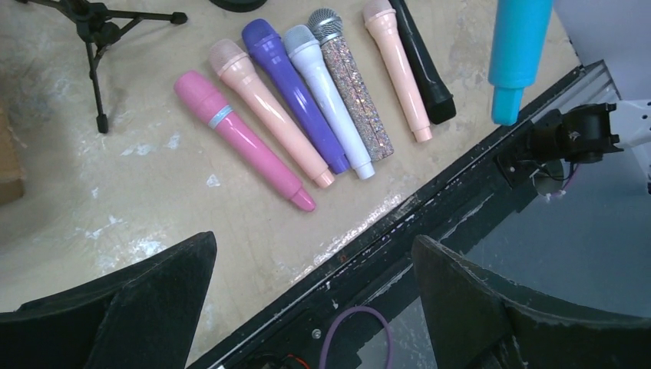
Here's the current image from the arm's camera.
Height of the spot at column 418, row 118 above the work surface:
27 millimetres.
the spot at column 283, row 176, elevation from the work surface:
31 millimetres.
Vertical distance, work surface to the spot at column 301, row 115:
25 millimetres.
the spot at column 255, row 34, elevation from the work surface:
43 millimetres.
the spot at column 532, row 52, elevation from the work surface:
308 millimetres.
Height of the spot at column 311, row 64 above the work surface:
38 millimetres.
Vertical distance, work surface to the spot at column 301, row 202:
22 millimetres.
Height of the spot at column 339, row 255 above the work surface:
0 millimetres.
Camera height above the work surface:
460 millimetres.
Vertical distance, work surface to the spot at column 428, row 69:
38 millimetres.
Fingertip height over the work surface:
316 millimetres.
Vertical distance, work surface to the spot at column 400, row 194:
0 millimetres.
